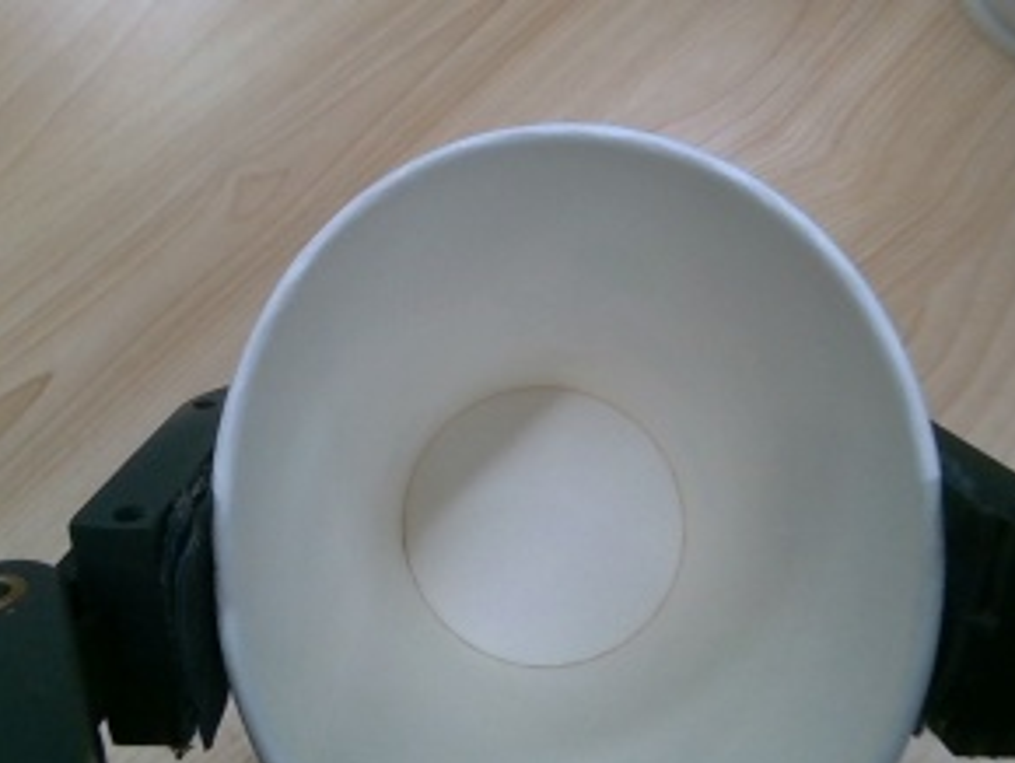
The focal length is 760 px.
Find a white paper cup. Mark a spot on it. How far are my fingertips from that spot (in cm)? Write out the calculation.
Where the fingertips would meet: at (526, 433), depth ≈ 11.2 cm
White paper cup: at (439, 537), depth ≈ 14.3 cm
Forward = object depth − fingertip depth = 14.3 − 11.2 = 3.1 cm
Right of the fingertips ≈ -1.3 cm
Down from the fingertips ≈ 2.0 cm
Straight-line distance = √(forward² + right² + down²) = √(3.1² + (-1.3)² + 2.0²) = 3.9 cm
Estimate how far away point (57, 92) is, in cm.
21.9
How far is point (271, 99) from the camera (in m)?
0.219
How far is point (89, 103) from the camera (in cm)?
21.8
